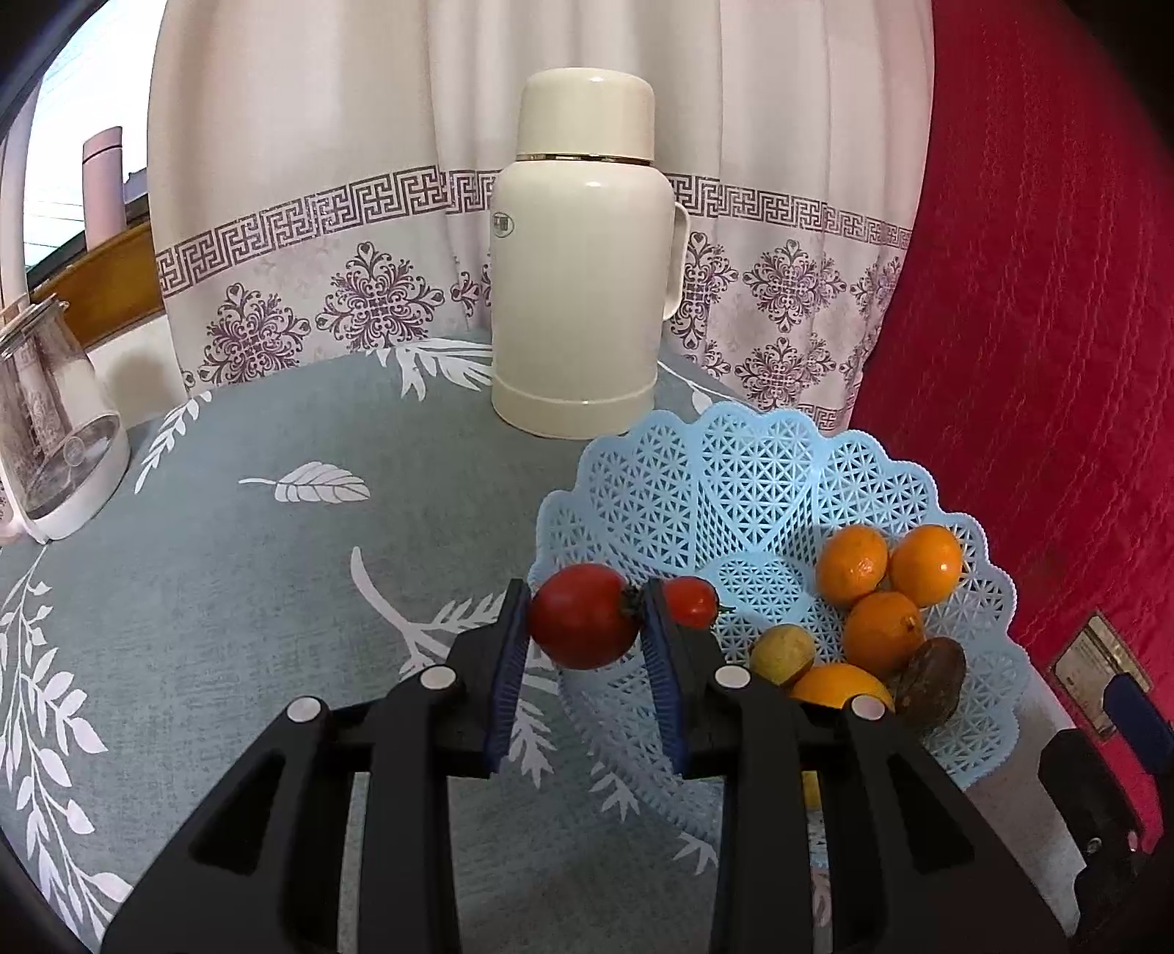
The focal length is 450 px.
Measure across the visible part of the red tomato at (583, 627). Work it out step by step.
Physical size ≈ 2.8 cm
Opposite edges: (569, 566), (593, 668)
Size in pixels = √((593 - 569)² + (668 - 566)²) = 105 px
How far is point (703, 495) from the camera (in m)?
0.225
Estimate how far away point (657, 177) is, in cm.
23.3
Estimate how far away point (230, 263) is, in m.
0.319
